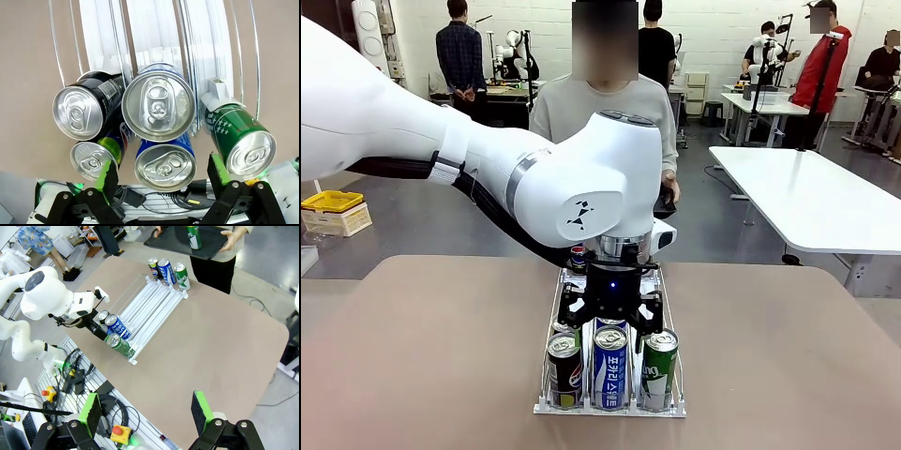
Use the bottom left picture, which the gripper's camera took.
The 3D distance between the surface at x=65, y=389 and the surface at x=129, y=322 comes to 22.8 inches.
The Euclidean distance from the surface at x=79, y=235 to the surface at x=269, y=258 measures 146.9 inches.
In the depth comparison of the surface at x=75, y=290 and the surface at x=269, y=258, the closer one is the surface at x=269, y=258.
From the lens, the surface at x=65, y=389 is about 35.8 inches away.
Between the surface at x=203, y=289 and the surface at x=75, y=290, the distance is 100.2 inches.
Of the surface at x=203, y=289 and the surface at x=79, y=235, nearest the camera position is the surface at x=203, y=289.
